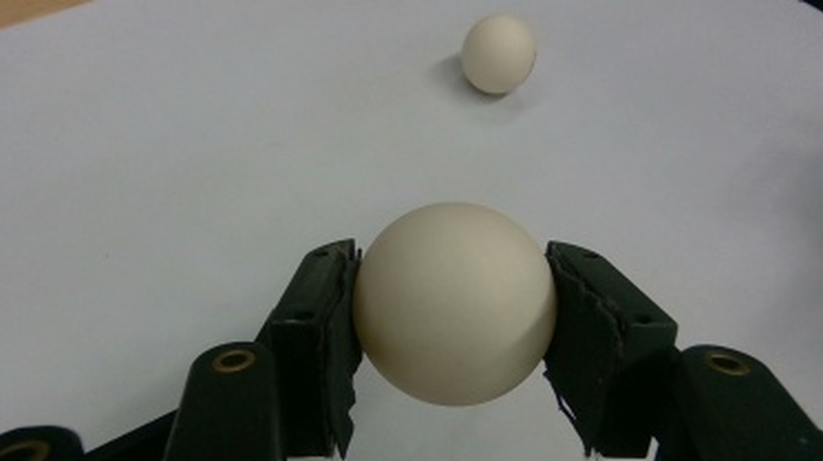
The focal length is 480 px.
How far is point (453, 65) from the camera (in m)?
0.28
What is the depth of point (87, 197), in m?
0.20
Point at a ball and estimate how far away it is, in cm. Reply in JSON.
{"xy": [497, 49], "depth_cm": 24.5}
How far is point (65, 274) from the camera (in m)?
0.19
